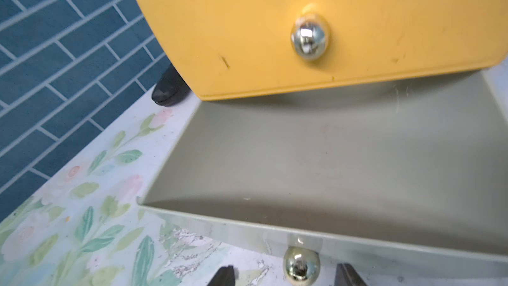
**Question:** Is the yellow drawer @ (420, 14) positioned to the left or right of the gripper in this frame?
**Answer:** right

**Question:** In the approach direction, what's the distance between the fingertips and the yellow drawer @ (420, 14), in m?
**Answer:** 0.070 meters

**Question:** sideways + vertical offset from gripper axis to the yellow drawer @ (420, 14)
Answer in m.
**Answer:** 0.074 meters to the right and 0.098 meters up

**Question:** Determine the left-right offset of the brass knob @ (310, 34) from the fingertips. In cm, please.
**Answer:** 1.7 centimeters to the right

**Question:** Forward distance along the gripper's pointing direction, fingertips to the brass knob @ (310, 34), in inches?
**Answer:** 2.8 inches

